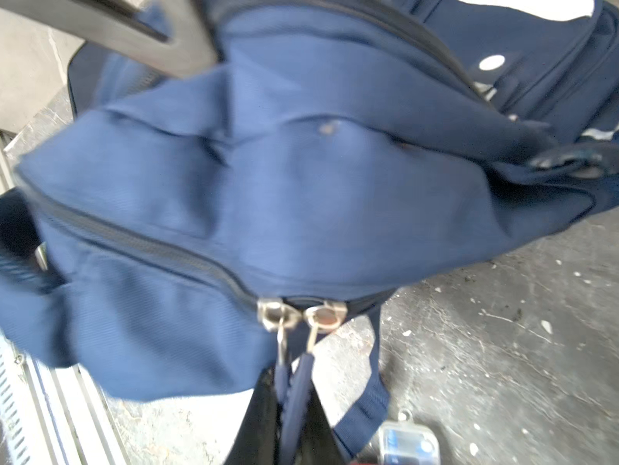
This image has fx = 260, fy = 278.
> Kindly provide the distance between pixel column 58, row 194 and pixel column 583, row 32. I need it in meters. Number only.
0.334
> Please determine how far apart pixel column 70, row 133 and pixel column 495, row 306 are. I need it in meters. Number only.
0.290
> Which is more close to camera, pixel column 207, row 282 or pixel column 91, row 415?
pixel column 207, row 282
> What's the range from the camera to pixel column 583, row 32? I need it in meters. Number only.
0.207
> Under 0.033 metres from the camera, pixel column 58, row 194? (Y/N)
N
